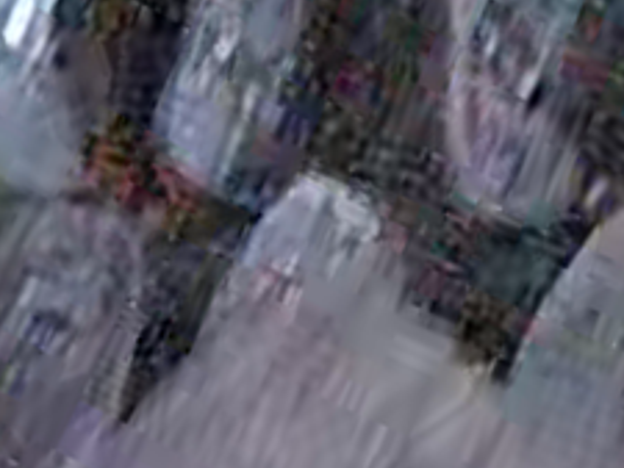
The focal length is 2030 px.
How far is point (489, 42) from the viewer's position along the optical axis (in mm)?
776

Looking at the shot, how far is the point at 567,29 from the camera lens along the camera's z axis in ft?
2.585

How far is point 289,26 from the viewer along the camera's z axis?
2.666 feet

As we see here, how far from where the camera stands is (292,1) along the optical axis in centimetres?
81.7

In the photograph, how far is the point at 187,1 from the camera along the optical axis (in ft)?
2.726

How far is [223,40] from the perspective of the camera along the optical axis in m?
0.814
